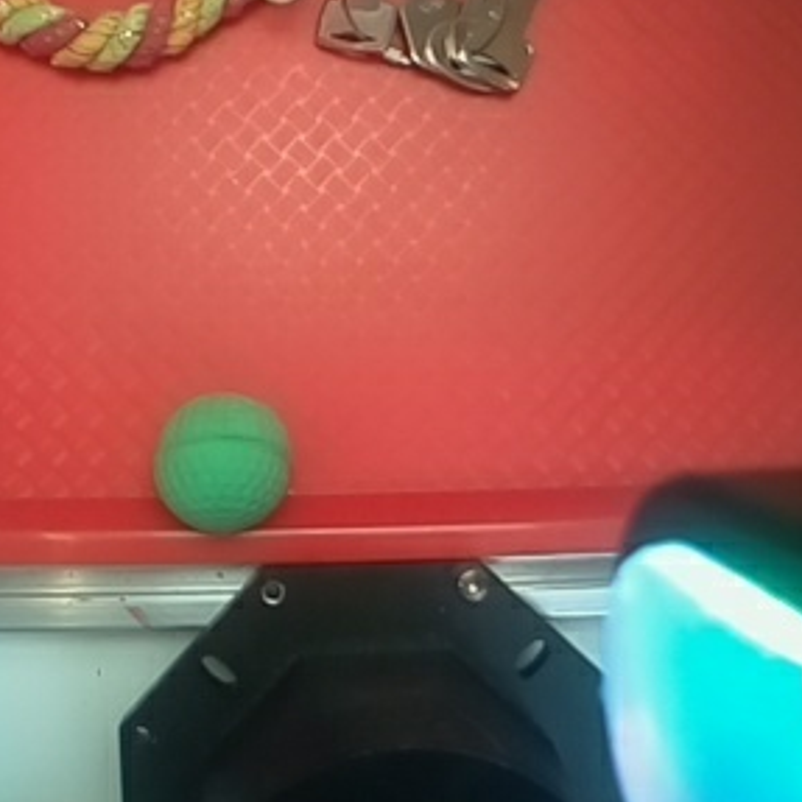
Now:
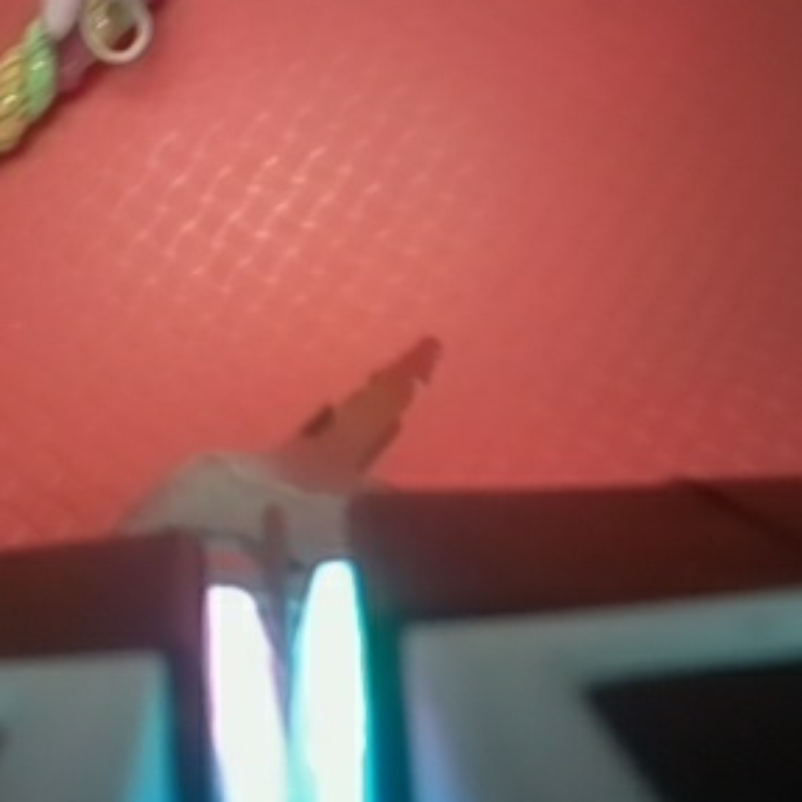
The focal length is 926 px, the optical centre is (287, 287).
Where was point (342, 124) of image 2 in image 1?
[430, 81]
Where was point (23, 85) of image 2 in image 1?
[200, 6]
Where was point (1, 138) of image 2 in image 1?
[174, 43]
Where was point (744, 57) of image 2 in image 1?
[745, 87]
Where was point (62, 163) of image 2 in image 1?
[213, 72]
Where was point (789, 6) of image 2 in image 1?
[787, 55]
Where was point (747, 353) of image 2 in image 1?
[703, 310]
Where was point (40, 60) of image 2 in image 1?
out of view
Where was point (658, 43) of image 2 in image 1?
[681, 64]
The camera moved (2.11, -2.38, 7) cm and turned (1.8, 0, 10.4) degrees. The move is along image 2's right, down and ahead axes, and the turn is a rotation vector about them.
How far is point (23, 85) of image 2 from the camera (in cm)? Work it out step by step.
Match in image 1: (200, 6)
Lens distortion: small
With the camera's turn undone = (200, 6) rotated by (-1.8, 0, -10.4) degrees = (154, 57)
Parallax in x = 154 - 23 = 131 px
Pixels from centre = 154 - 287 = -133 px
Depth = (focal length * move right - pixels from centre * move ahead) / parallax = (926 * 2.11 - (-133) * 7) / 131 = (1953.86 - (-931)) / 131 = 2884.86 / 131 = 22.0 cm
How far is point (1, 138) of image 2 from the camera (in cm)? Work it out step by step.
Match in image 1: (174, 43)
Lens distortion: small
With the camera's turn undone = (174, 43) rotated by (-1.8, 0, -10.4) degrees = (136, 98)
Parallax in x = 136 - 1 = 135 px
Pixels from centre = 136 - 287 = -151 px
Depth = (focal length * move right - pixels from centre * move ahead) / parallax = (926 * 2.11 - (-151) * 7) / 135 = (1953.86 - (-1057)) / 135 = 3010.86 / 135 = 22.3 cm
